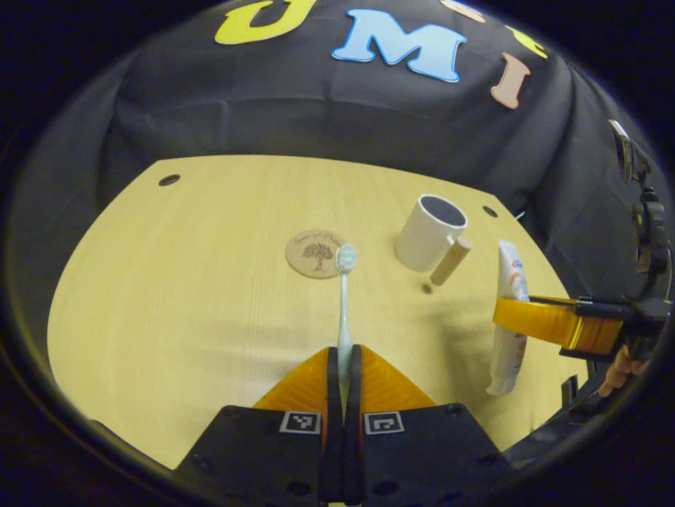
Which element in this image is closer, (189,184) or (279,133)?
(189,184)

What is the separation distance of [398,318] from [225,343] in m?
0.240

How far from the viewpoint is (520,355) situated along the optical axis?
6.10 inches

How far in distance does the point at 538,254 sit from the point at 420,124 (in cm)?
66.0

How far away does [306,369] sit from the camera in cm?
10.9

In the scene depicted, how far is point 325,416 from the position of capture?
6.5 centimetres

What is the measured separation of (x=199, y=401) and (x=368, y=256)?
0.362 m

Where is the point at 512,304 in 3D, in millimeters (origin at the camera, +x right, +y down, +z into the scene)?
(170, 55, 165)

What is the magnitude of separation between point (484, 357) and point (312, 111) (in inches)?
33.95

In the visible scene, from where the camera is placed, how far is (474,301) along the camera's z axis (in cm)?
35.7

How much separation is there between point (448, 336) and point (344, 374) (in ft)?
0.841

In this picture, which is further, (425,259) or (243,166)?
(243,166)

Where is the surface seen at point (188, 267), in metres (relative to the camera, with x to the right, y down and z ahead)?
(-0.234, 0.022, 0.298)

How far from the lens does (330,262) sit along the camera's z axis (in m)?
0.360

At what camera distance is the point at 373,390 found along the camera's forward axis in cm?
8.7

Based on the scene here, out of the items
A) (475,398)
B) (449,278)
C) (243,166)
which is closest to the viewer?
(475,398)

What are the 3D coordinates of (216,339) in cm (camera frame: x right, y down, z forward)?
(-15.1, 11.8, 23.1)

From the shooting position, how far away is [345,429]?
2.23 inches

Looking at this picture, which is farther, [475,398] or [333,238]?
[333,238]

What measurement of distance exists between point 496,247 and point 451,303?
12.20 inches

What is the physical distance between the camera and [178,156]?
2.159 ft

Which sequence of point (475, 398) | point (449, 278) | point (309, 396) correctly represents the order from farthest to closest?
point (449, 278), point (475, 398), point (309, 396)

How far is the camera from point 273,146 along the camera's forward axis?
0.698 meters
